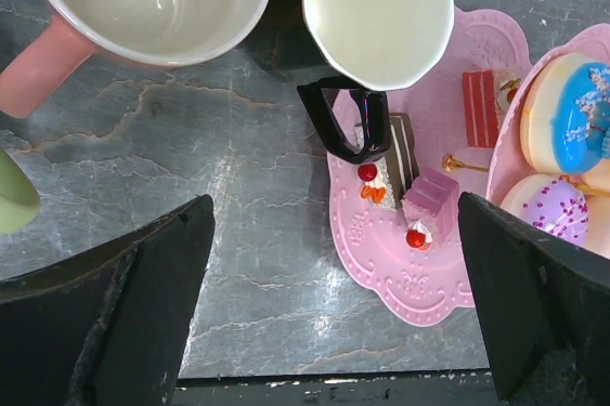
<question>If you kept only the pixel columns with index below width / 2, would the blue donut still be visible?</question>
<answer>no</answer>
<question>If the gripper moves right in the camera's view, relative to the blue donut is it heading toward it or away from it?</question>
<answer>toward it</answer>
